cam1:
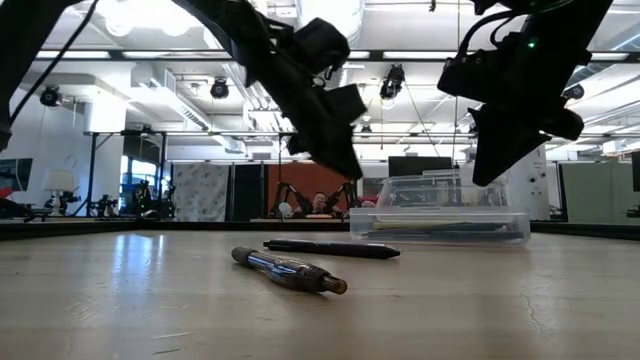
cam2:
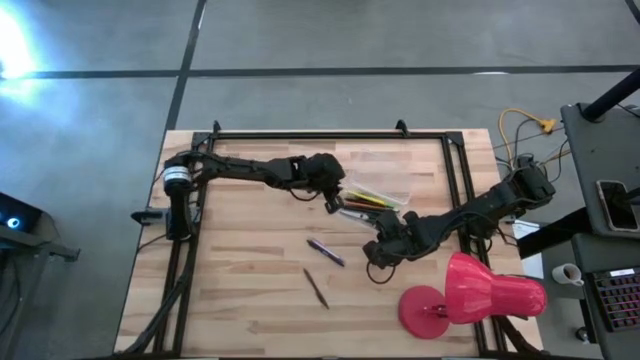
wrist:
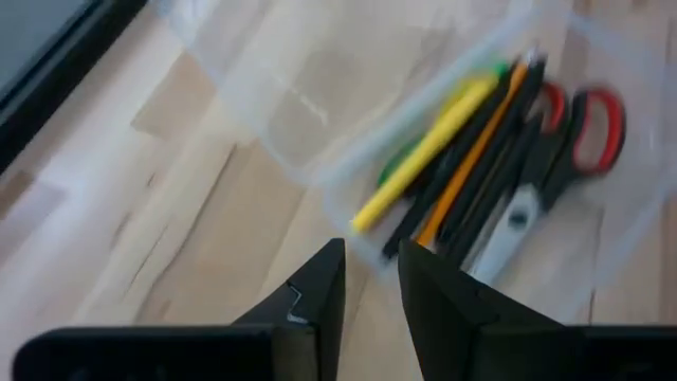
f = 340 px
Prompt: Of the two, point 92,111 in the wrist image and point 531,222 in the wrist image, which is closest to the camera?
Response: point 531,222 in the wrist image

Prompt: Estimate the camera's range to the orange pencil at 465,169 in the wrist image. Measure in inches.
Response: roughly 8.2 inches

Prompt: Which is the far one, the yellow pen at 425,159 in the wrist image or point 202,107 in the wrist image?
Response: point 202,107 in the wrist image

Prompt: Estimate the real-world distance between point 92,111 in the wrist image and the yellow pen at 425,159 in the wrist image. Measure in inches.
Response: roughly 9.1 inches

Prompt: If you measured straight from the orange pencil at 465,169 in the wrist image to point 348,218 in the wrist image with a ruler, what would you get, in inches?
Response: roughly 3.0 inches

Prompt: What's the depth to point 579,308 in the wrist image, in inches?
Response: roughly 7.5 inches

